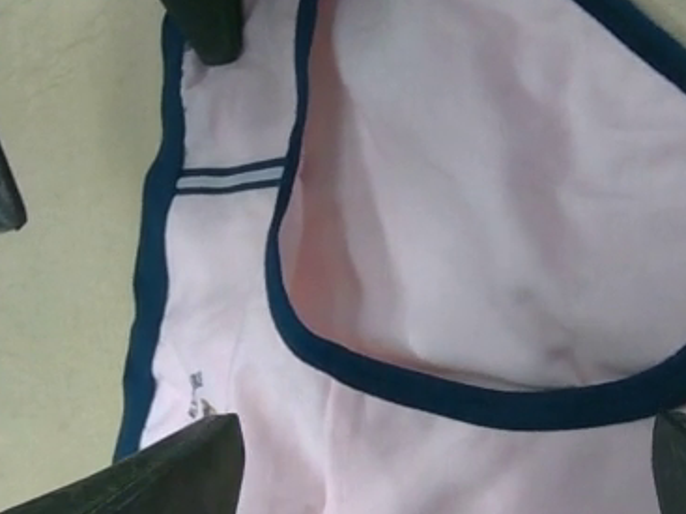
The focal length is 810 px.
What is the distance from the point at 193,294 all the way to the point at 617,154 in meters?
0.145

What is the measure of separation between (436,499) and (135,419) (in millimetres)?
122

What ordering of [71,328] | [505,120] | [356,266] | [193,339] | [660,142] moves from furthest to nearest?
[71,328]
[193,339]
[356,266]
[505,120]
[660,142]

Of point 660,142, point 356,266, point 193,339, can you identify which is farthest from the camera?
point 193,339

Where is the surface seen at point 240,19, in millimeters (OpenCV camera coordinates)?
(-30, -70, 243)

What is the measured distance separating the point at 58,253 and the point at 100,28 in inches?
3.39

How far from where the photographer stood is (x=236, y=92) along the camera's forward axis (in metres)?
0.251

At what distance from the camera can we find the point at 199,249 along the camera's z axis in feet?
0.847

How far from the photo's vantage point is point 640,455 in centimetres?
15.3

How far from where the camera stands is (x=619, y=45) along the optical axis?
0.529ft

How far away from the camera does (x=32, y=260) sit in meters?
0.339

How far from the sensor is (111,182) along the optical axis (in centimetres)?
30.1

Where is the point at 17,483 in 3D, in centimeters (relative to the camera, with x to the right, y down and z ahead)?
(-12.3, 8.7, 33.3)

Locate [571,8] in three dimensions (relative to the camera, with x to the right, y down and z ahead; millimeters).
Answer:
(50, -54, 170)

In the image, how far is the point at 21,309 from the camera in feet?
1.125

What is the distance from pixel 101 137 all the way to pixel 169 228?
61mm

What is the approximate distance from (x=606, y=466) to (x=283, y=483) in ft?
0.284

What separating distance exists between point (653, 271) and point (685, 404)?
0.086 feet

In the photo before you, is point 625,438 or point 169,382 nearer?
point 625,438

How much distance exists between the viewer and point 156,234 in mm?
274

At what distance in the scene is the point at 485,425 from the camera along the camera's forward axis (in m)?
0.173

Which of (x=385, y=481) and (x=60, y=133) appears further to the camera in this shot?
(x=60, y=133)

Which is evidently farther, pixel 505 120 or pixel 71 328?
pixel 71 328
